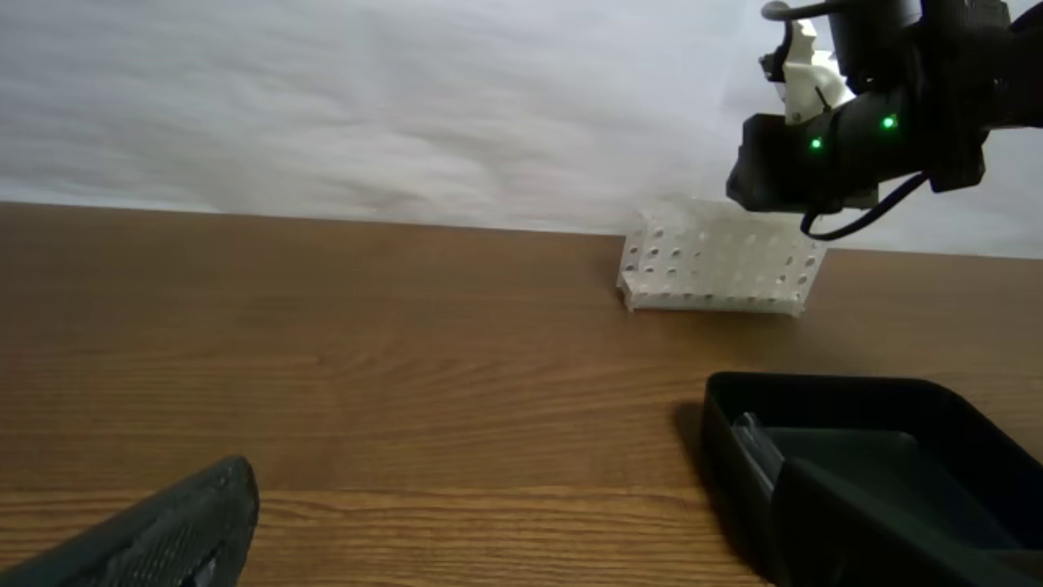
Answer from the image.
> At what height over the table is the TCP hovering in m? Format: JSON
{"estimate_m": 0.174}
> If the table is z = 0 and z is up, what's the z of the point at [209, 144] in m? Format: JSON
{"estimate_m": 0.077}
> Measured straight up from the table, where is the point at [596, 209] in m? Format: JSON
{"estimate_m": 0.031}
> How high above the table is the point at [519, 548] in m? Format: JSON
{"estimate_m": 0.000}
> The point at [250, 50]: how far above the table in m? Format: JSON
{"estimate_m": 0.176}
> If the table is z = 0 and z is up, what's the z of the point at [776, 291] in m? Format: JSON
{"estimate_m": 0.027}
